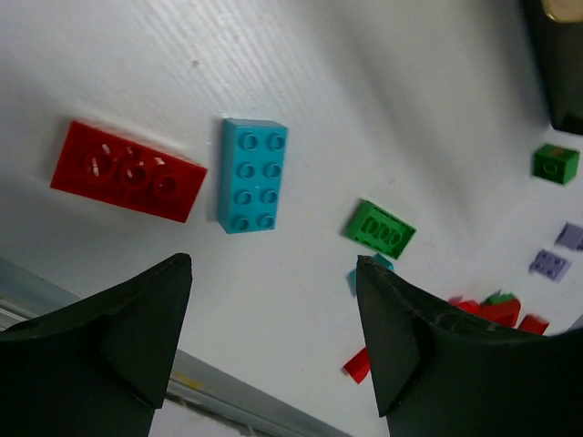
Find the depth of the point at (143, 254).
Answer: Approximately 21.0 centimeters.
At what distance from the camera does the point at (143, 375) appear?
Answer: Approximately 10.1 centimeters.
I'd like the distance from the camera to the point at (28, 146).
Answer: Approximately 16.1 centimeters.
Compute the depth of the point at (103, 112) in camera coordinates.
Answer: Approximately 16.9 centimeters.
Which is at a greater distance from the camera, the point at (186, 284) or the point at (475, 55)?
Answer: The point at (475, 55).
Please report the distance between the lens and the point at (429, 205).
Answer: Approximately 31.6 centimeters.
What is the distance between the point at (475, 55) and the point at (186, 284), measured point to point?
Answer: Approximately 26.5 centimeters.
